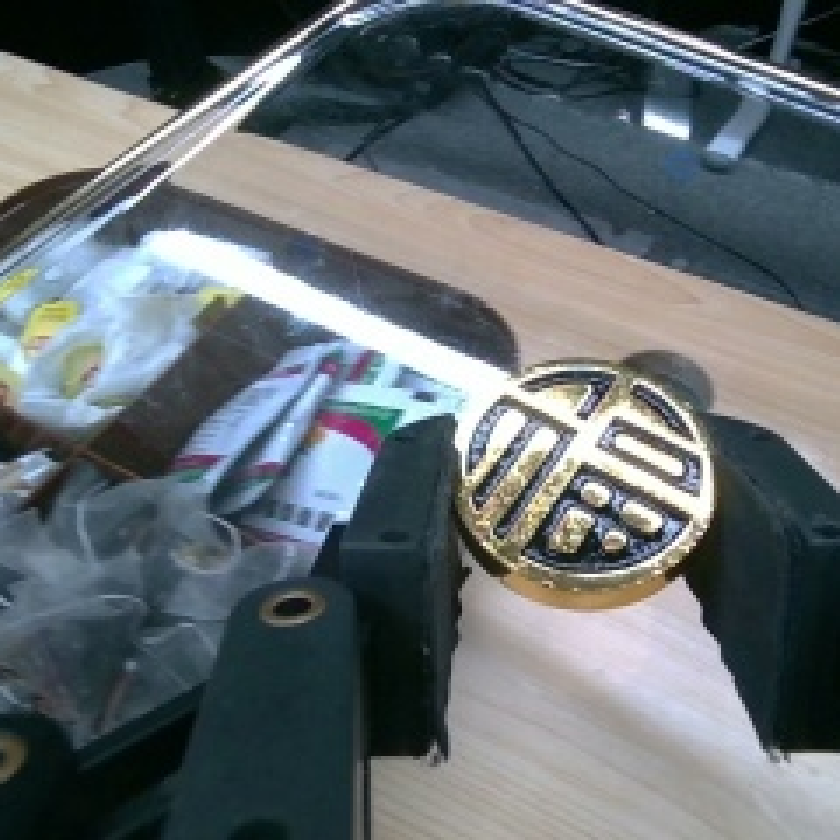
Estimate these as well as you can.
Determine the physical width of the round black-and-gold embossed medallion.
Answer:
1.2in
Find the distance between the round black-and-gold embossed medallion and the camera.
Answer:
3.5in
